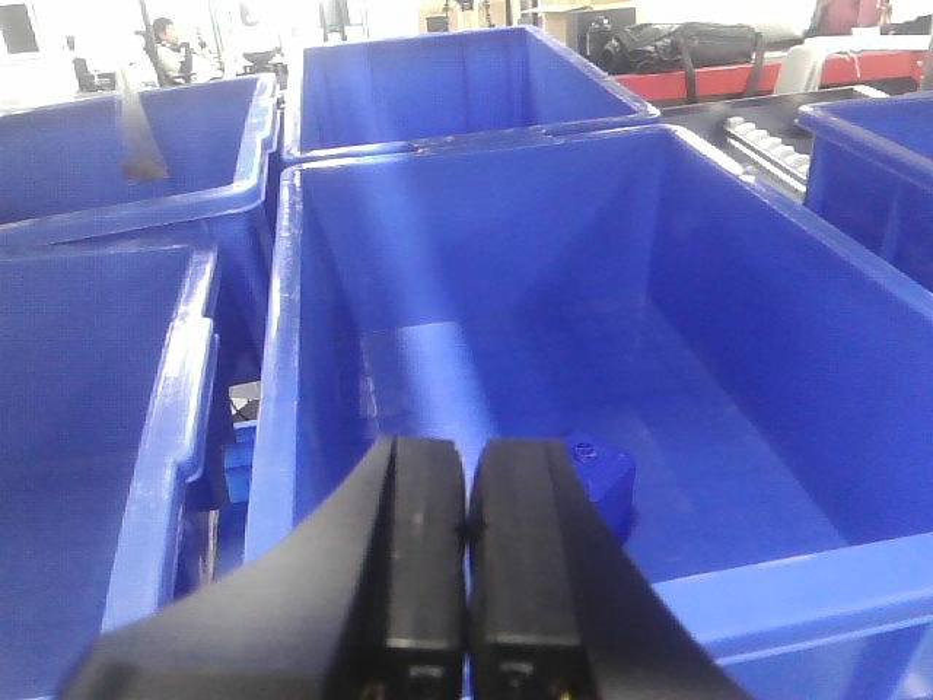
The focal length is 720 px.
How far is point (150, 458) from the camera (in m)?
0.315
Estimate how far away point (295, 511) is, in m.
0.285
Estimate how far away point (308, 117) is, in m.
0.784
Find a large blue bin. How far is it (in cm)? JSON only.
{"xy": [387, 95], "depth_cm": 104.6}
